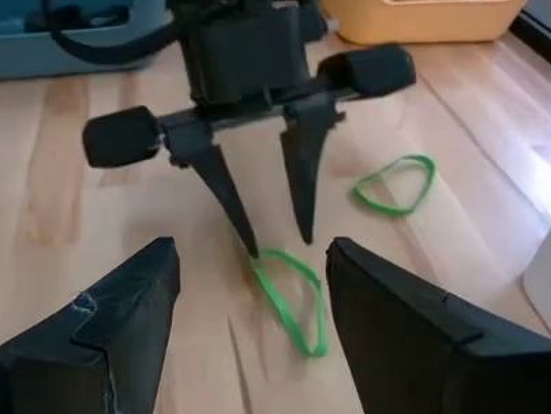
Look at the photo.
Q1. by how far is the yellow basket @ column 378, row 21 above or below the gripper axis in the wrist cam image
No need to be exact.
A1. Up: 0.05 meters

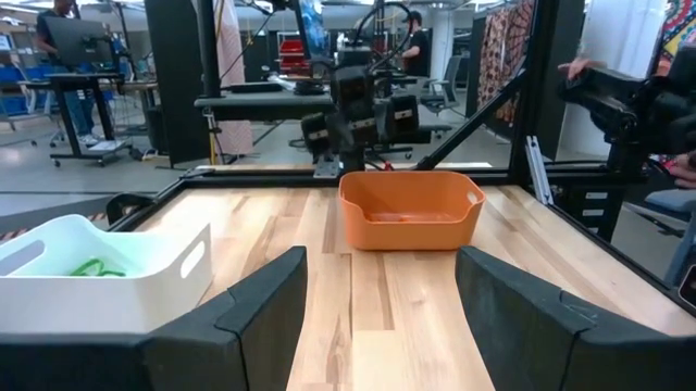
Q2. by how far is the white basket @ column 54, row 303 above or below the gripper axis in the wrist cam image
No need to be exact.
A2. Down: 0.14 meters

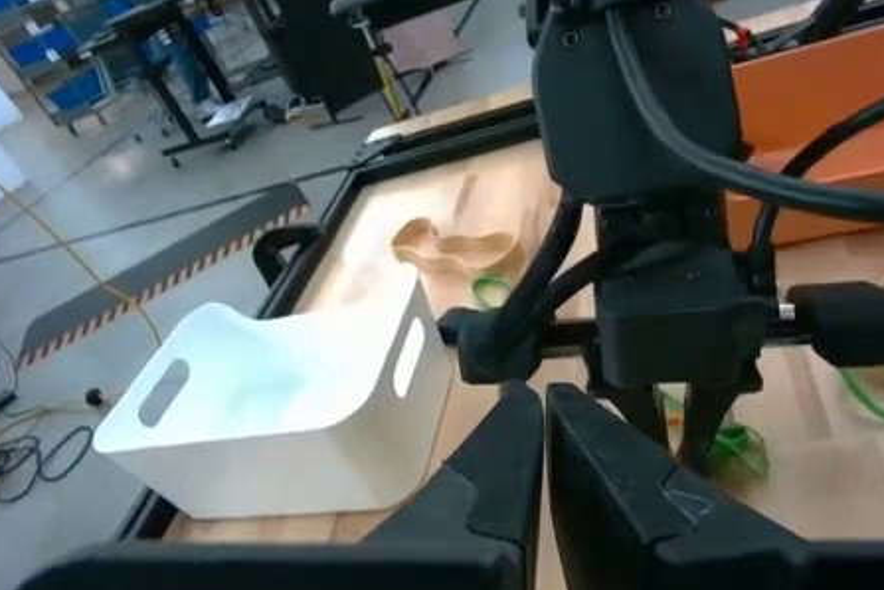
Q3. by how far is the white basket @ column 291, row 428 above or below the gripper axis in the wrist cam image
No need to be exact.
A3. Down: 0.12 meters

